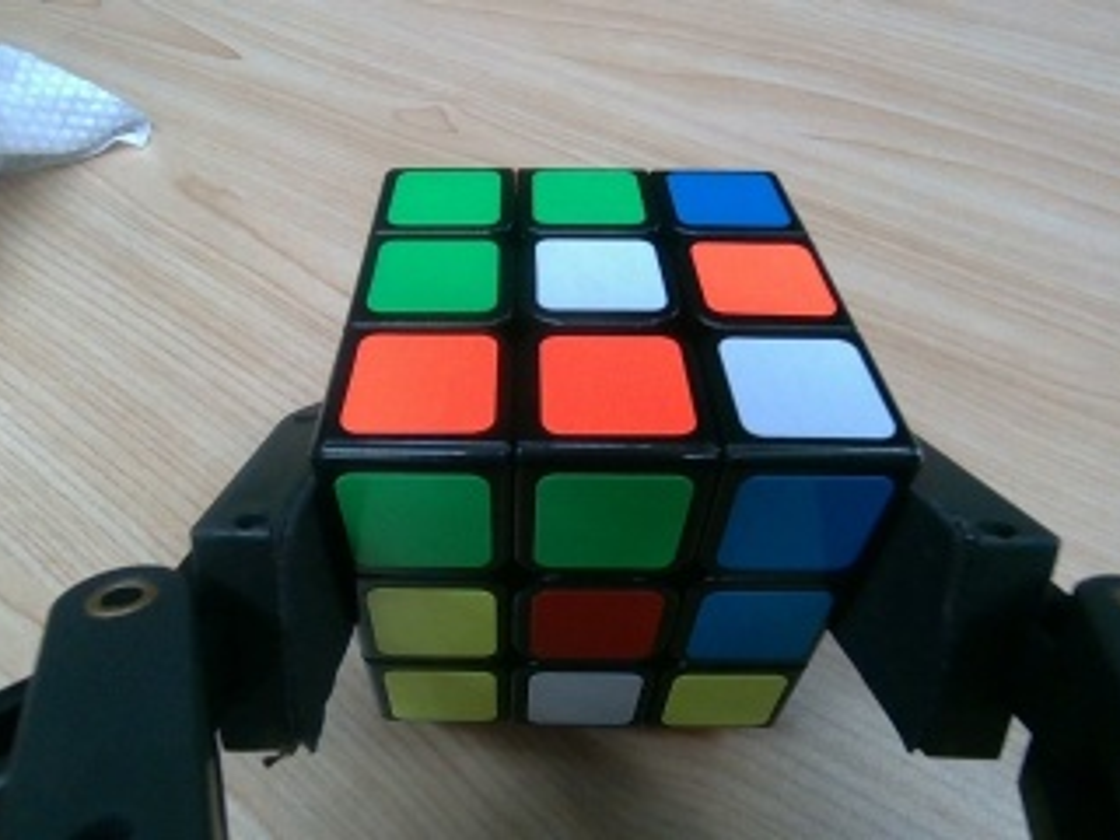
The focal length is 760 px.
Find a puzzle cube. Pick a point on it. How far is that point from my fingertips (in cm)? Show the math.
Where the fingertips would meet: pixel (566, 463), depth ~ 11.2 cm
Puzzle cube: pixel (617, 456), depth ~ 6.2 cm
Forward = object depth - fingertip depth = 6.2 - 11.2 = -5.0 cm
Right of the fingertips ~ 0.0 cm
Down from the fingertips ~ -0.4 cm
Distance = sqrt(forward**2 + right**2 + down**2) = sqrt((-5.0)**2 + 0.0**2 + (-0.4)**2) = 5.0 cm
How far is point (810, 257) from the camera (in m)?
0.081
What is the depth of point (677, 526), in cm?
6.7
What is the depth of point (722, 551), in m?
0.069
